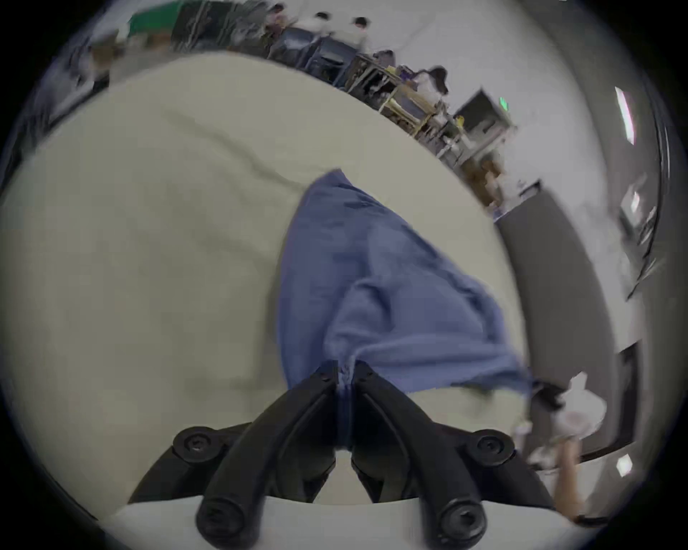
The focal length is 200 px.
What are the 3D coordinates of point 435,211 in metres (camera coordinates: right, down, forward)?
(0.254, -0.181, 0.514)

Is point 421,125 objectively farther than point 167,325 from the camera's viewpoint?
Yes

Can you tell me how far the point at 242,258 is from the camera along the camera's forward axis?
7.57 inches

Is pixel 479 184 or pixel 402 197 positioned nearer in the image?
pixel 402 197

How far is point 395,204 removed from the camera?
0.396m

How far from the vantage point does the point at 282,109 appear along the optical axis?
0.351 metres

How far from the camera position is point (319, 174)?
309 millimetres

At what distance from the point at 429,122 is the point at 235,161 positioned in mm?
3658

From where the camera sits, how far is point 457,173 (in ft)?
13.288

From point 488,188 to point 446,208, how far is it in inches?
196.80

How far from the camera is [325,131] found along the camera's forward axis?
0.389 metres

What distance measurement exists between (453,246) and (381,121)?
622 millimetres

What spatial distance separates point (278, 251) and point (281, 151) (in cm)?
19.3

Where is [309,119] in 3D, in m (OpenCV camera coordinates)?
(-0.083, -0.370, 0.384)

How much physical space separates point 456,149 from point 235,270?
4.569m

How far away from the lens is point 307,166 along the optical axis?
30.2 cm

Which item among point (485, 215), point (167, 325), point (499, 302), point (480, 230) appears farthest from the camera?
point (485, 215)

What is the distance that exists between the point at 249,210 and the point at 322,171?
0.160m

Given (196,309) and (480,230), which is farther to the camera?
(480,230)

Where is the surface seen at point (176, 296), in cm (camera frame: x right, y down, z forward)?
(-15.2, 1.8, 14.3)

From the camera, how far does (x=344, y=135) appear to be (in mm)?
426

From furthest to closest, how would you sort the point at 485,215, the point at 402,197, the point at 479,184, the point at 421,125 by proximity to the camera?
the point at 479,184
the point at 421,125
the point at 485,215
the point at 402,197

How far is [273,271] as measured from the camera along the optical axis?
0.207 metres
